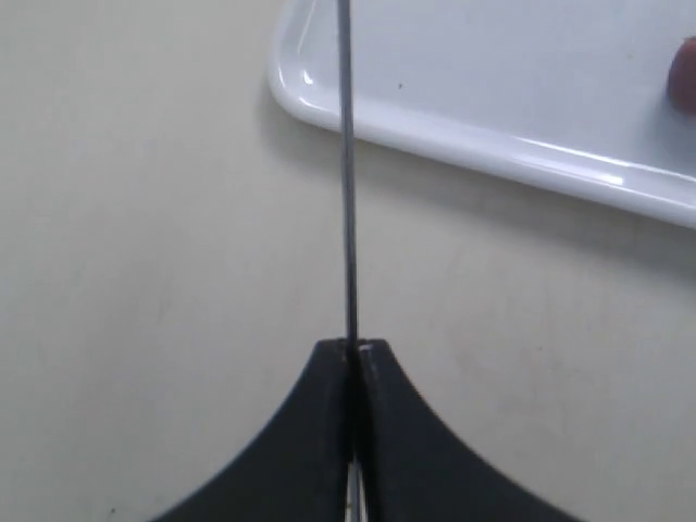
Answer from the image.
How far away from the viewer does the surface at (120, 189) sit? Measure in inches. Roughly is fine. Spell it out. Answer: Ten inches.
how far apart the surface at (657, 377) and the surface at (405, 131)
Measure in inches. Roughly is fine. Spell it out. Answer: Five inches.
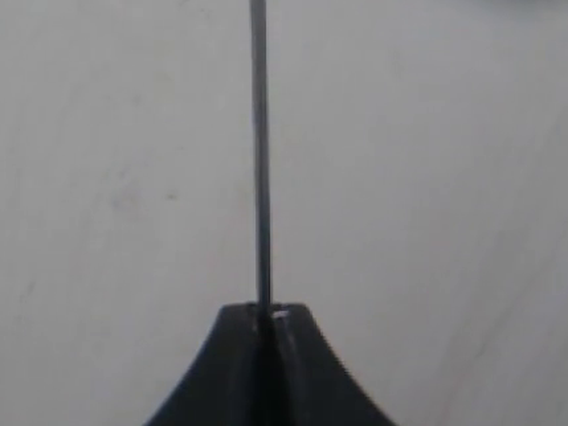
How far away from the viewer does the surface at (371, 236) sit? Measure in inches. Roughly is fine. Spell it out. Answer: Eight inches.
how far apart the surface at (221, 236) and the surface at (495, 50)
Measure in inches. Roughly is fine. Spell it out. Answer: Four inches.
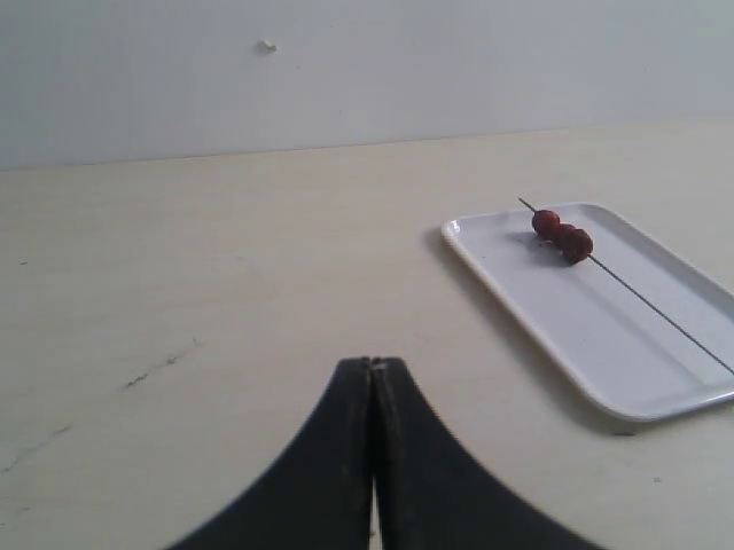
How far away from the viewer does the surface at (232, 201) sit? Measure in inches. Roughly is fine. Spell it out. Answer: Twenty-three inches.
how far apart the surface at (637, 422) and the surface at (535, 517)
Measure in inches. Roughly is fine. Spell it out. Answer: Thirteen inches.
